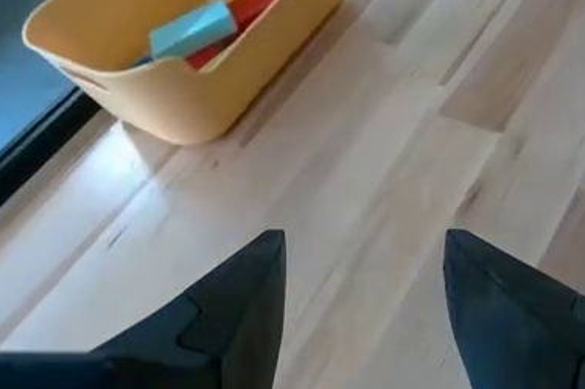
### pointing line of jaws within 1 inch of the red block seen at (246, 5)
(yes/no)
no

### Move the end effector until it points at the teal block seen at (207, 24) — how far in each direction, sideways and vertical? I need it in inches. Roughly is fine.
left by 4 inches, up by 1 inch

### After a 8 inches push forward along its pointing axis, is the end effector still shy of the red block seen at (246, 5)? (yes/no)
yes

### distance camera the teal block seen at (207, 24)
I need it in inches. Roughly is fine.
about 14 inches

